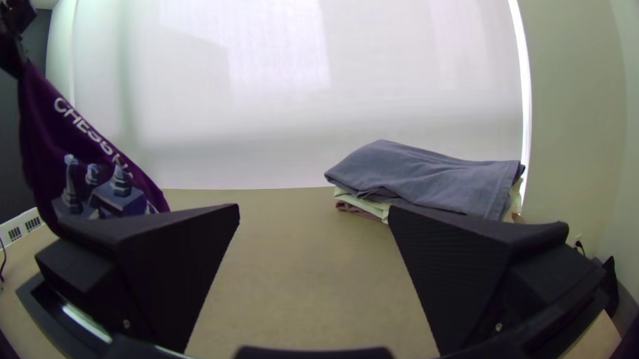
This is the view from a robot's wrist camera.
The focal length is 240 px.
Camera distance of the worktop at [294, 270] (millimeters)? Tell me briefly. Somewhere near 303 mm.
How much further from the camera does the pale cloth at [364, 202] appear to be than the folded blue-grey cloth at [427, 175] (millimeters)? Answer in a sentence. My estimate is 64 mm.
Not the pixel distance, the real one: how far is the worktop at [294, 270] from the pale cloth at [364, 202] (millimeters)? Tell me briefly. Straight line: 168 mm.
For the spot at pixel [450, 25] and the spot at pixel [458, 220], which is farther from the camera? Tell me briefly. the spot at pixel [450, 25]
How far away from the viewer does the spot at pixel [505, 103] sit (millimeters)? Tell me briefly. Around 533 mm.
